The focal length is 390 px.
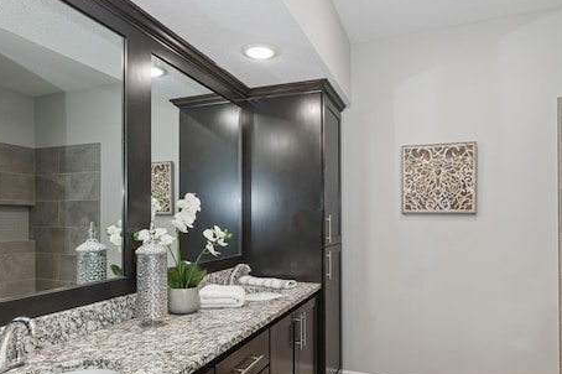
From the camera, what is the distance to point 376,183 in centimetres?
297

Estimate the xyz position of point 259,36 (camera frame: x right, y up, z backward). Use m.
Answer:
(-0.11, 0.75, -2.05)

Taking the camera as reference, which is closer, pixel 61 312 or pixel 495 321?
pixel 61 312

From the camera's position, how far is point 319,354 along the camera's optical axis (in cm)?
252

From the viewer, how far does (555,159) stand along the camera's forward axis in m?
2.56

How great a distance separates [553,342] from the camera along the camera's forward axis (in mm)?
2495

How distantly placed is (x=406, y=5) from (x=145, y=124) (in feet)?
6.14

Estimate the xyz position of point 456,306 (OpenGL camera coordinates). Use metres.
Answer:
(1.25, -0.85, -2.72)

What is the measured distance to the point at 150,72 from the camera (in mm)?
1910

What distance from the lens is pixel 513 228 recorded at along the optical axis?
2.63 m

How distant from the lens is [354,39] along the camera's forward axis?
309 cm

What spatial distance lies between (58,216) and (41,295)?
0.29 meters

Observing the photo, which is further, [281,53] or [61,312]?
[281,53]

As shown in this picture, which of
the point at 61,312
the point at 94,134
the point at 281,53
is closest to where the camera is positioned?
the point at 61,312

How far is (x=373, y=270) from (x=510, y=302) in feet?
3.09

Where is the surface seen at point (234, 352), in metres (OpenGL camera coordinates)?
(-0.17, -0.61, -1.42)

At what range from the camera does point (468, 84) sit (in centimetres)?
280

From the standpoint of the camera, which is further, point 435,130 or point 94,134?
point 435,130

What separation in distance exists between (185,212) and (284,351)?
0.84 m

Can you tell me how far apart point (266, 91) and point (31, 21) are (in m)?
1.58

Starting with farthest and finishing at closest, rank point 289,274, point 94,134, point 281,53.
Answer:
point 289,274 → point 281,53 → point 94,134

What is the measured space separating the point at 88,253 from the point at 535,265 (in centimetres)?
268

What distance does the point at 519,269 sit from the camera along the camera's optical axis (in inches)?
102
